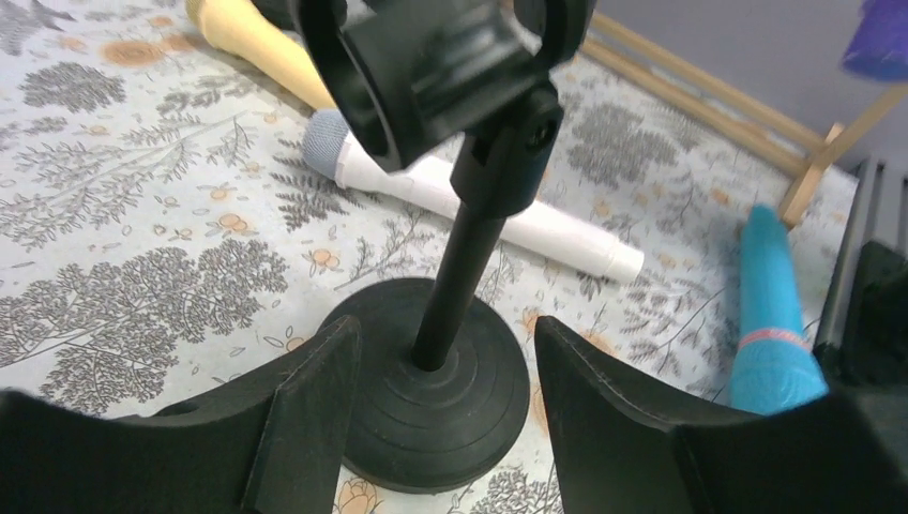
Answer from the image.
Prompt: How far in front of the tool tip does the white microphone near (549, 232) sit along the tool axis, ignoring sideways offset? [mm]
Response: The white microphone near (549, 232) is 123 mm ahead.

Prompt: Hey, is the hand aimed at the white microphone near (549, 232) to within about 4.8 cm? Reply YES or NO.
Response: NO

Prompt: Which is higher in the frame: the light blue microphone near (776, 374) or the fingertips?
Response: In the frame, the fingertips appear higher than the light blue microphone near (776, 374).

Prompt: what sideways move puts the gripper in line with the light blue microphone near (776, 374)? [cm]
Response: From here, 17 cm right.

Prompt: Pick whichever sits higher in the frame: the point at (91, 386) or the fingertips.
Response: In the frame, the fingertips appear higher than the point at (91, 386).

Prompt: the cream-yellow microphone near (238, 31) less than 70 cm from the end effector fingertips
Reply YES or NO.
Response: YES

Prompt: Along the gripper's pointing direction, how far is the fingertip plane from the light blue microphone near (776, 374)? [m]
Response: Around 0.03 m forward.

